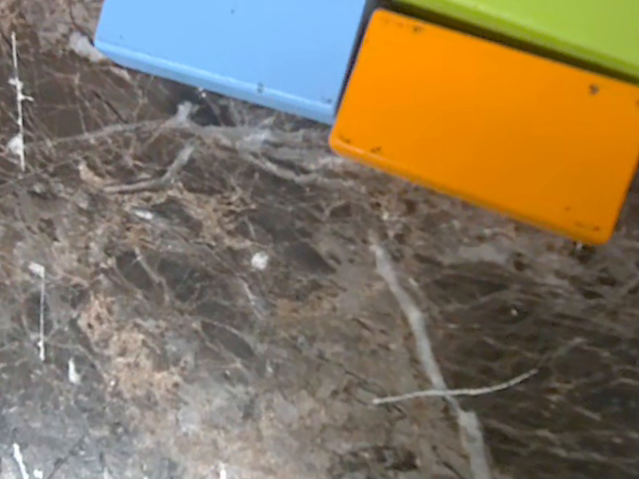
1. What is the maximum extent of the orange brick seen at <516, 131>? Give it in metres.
That's around 0.057 m.
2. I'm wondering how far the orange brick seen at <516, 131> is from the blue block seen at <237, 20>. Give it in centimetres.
Close to 6.3 cm.
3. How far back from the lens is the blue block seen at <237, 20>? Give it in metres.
It's 0.142 m away.
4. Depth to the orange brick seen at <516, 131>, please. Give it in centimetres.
It's roughly 12.7 cm from the lens.
